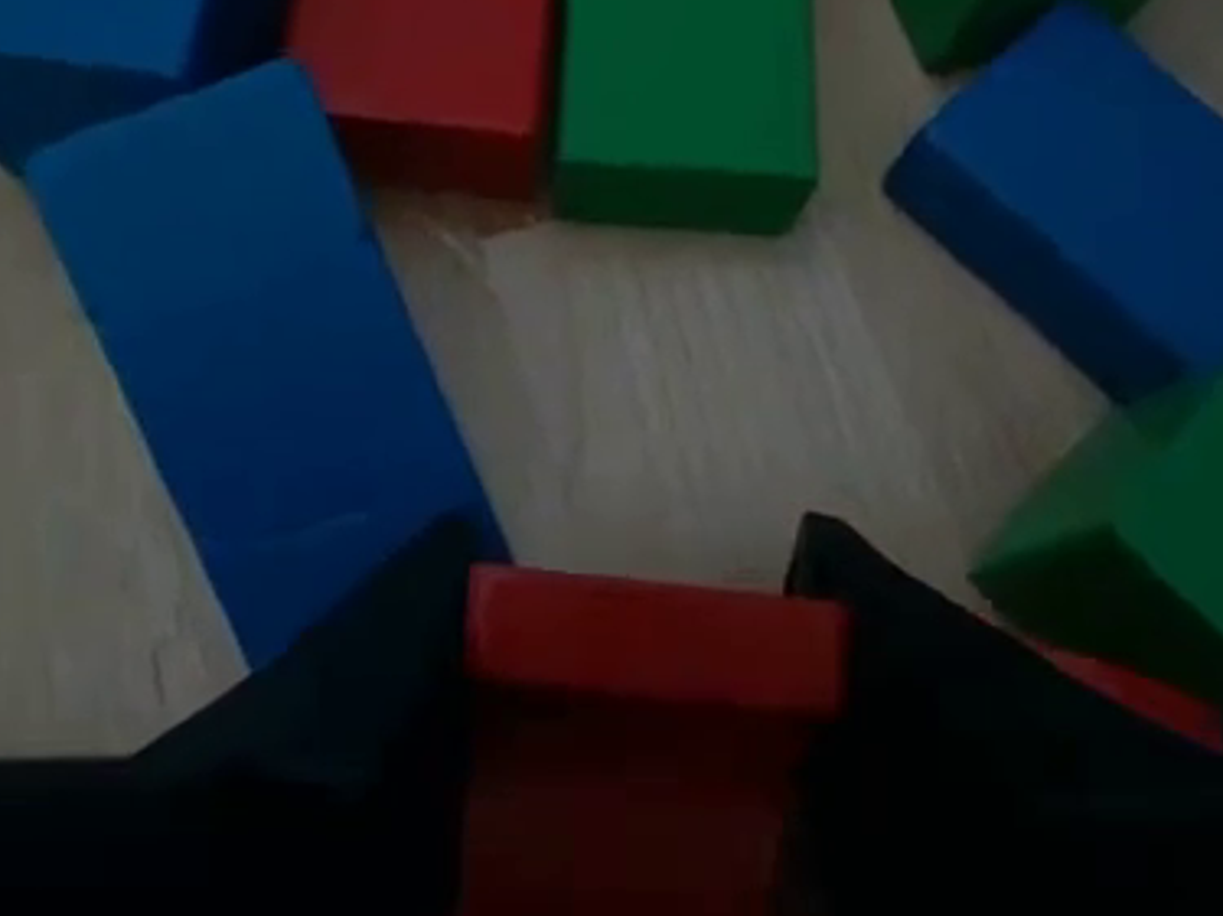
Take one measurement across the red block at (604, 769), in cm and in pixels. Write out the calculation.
Actual size ≈ 2.7 cm
Endpoints: (471, 765), (803, 777)
Apparent size = √((803 − 471)² + (777 − 765)²) = 332 px
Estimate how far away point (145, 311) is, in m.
0.11
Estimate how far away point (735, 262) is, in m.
0.13
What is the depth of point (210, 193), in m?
0.10
